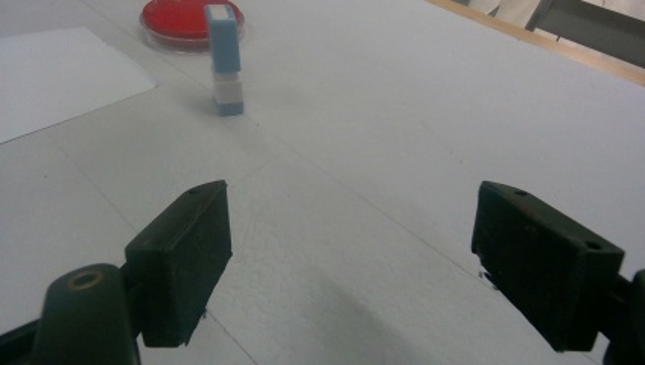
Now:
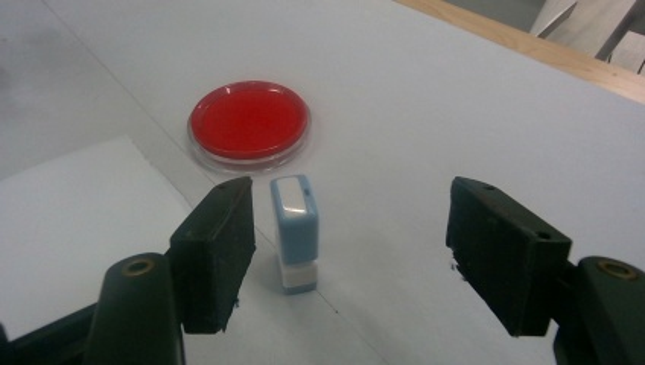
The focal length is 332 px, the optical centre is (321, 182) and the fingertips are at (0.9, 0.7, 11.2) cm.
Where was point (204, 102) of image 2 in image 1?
[154, 1]
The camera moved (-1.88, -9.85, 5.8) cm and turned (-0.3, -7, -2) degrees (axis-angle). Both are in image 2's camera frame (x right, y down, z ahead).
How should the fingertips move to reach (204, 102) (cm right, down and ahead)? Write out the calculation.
Match in image 1: (154, 1)
Lens distortion: small
Corrected for the turn = (154, 1) rotated by (0.3, 7, 2) degrees = (208, 3)
Shift in y = 3 − 102 = -99 px
Pixels from centre = 3 − 182 = -179 px
Depth = (focal length × move down − pixels from centre × move ahead) / shift = (332 × (-9.85) − (-179) × 5.8) / (-99) = (-3270.2 − (-1038.2)) / (-99) = -2232 / (-99) = 22.5 cm
Right of the camera = (x − centre x) × depth / focal length = (204 − 321) × 22.5 / 332 = -7.9 cm
Down from the camera = (y − centre y) × depth / focal length = (102 − 182) × 22.5 / 332 = -5.4 cm
Offset = (right, down, depth) − fingertips = (-7.9, -5.4, 22.5) − (0.9, 0.7, 11.2) = (-8.8, -6.1, 11.3) cm
Between the fingers? no
